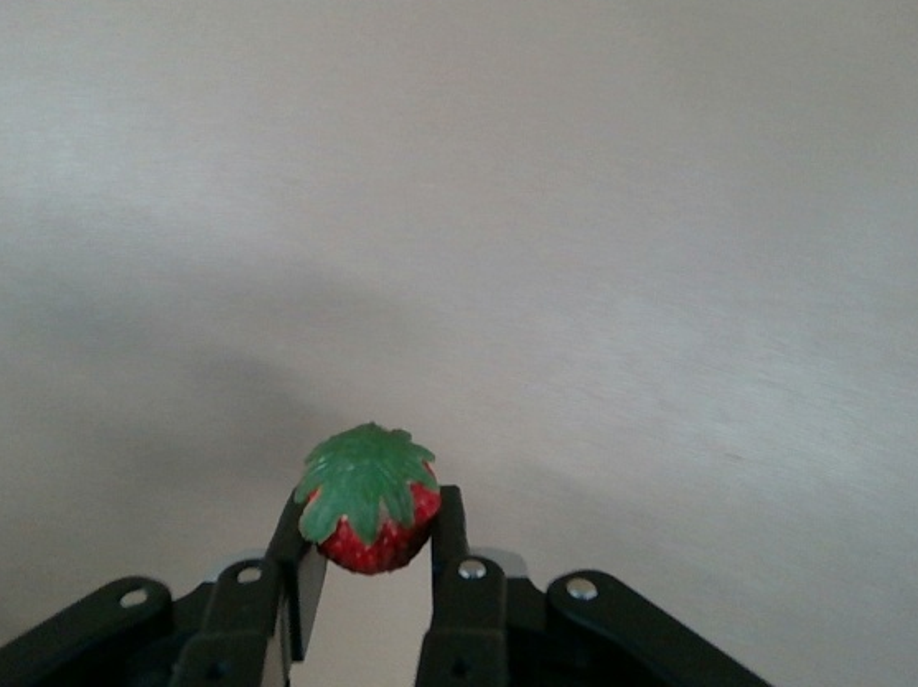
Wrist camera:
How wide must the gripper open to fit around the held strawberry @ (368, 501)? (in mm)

33

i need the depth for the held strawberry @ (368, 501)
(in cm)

13.6

